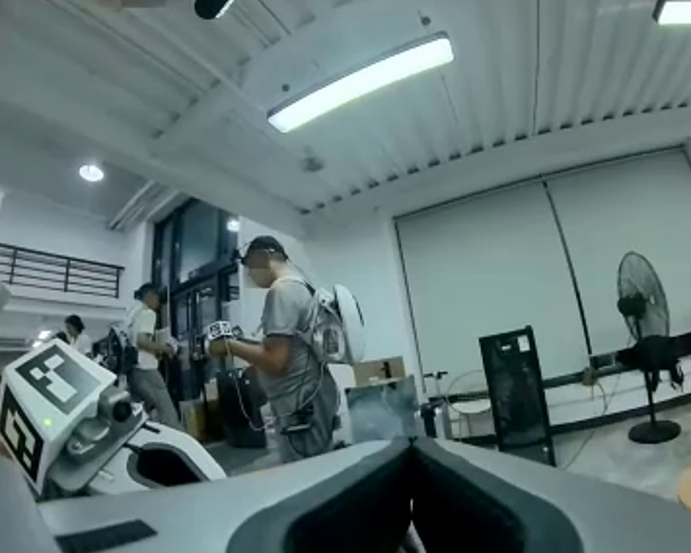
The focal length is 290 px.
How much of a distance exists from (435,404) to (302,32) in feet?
9.311

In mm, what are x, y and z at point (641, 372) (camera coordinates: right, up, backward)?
(2660, -876, -1740)

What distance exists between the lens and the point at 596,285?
2.177 m

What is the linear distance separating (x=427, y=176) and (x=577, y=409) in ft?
9.172

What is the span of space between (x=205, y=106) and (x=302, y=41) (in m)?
0.809

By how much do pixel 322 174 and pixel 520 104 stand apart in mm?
2038

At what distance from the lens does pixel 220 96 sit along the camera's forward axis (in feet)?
6.011

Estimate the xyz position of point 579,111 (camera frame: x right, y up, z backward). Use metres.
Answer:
(2.141, 1.661, -2.058)

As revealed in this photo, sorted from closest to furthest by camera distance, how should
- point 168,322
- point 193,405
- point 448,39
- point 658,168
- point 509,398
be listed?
point 448,39, point 509,398, point 658,168, point 193,405, point 168,322

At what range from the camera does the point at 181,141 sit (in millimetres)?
2090

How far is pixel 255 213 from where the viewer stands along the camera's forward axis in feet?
10.263

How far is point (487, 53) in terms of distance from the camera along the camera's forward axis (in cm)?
165.4

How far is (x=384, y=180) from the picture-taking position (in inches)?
127.65

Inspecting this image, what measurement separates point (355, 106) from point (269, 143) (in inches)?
31.83

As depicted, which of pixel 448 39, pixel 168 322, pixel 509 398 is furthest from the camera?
pixel 168 322

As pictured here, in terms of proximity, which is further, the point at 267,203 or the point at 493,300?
the point at 267,203

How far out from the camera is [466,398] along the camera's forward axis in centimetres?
265.9

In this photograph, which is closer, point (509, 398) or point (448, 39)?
point (448, 39)

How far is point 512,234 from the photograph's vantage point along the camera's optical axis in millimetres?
2689

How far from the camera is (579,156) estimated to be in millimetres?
2261

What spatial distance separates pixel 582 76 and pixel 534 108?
1.684 feet

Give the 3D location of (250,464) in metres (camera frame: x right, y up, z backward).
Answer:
(-0.879, -1.574, -2.263)

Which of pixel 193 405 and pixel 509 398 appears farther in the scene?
pixel 193 405
